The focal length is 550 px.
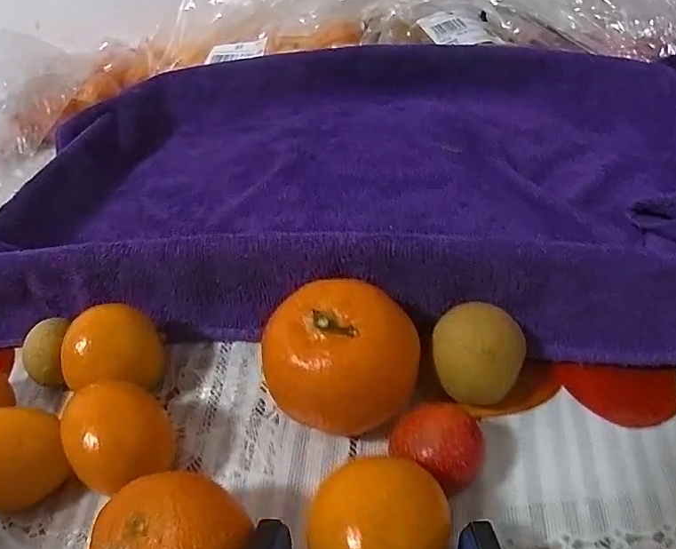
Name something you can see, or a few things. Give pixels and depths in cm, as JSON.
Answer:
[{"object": "small orange", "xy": [378, 532], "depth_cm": 9.9}, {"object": "purple towel", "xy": [363, 193], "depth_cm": 23.9}]

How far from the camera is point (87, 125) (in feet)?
1.003

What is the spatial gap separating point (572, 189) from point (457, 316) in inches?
4.33

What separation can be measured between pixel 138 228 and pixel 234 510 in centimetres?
17.4

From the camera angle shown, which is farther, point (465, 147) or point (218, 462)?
point (465, 147)

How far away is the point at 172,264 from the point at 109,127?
0.182 m

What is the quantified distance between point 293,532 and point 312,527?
2.3 cm

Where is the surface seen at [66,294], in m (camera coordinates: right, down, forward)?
(-0.101, 0.003, 0.188)

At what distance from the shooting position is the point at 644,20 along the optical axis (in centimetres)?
29.8

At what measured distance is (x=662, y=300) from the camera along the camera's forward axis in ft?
0.442

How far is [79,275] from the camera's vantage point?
0.182 meters

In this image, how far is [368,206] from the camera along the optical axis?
231 mm

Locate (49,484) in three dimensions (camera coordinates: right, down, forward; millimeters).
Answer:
(-87, 57, 137)

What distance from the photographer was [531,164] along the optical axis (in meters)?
0.238

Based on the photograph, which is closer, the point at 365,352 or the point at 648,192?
the point at 365,352

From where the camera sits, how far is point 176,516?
0.103 meters

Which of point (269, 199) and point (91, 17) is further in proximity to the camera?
point (91, 17)

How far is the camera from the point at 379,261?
0.152 meters
